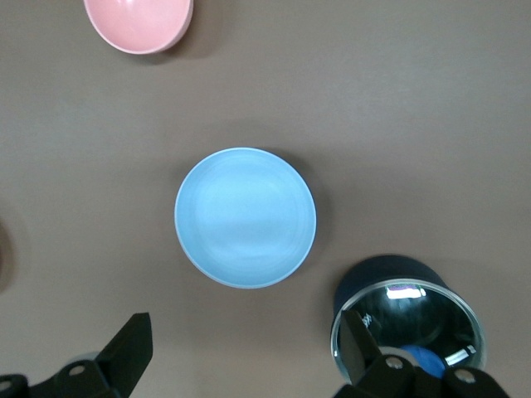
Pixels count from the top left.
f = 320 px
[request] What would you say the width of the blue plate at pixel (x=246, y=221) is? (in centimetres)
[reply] About 19.9 centimetres.
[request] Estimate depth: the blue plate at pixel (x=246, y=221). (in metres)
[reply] Its depth is about 0.469 metres.
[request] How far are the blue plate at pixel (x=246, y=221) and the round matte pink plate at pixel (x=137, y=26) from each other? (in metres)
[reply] ~0.307 metres
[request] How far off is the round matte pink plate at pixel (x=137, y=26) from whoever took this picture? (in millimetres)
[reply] Maybe 434 millimetres.
